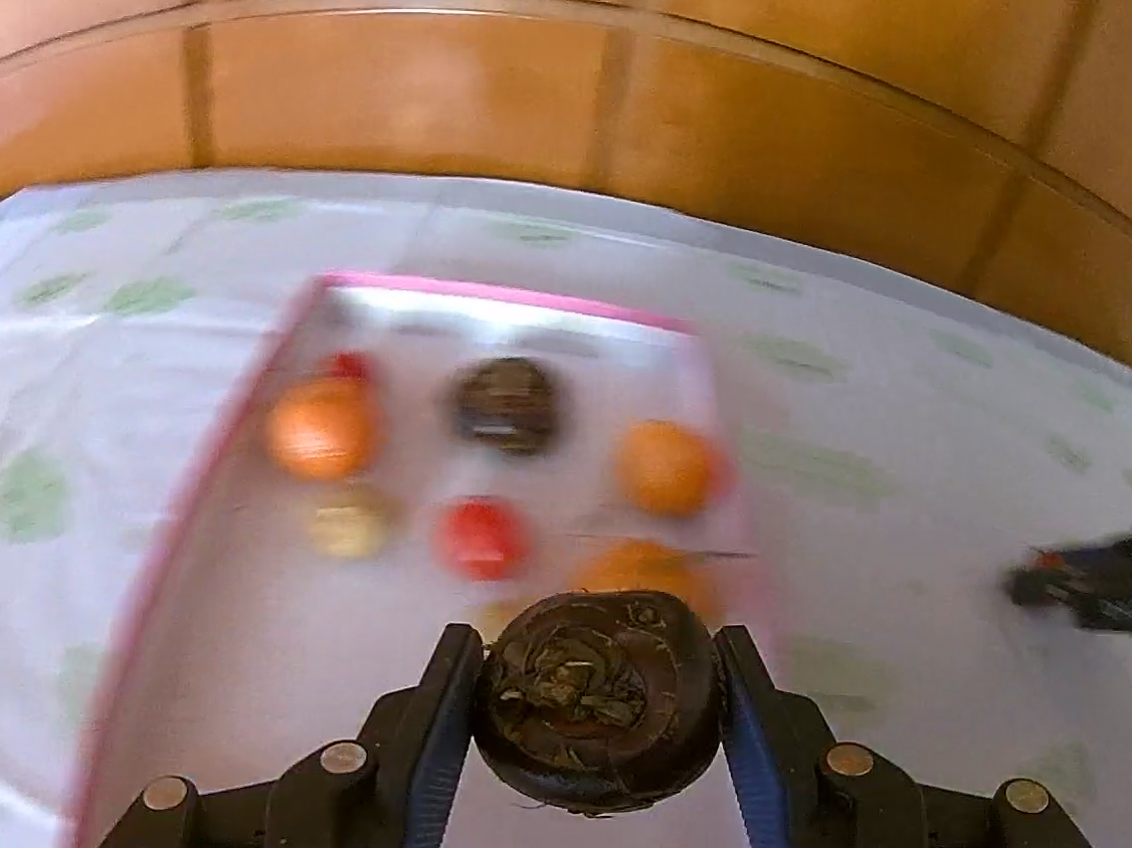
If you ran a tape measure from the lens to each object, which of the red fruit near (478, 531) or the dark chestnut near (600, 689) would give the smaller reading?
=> the dark chestnut
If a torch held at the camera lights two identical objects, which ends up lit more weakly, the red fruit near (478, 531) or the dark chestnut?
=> the red fruit
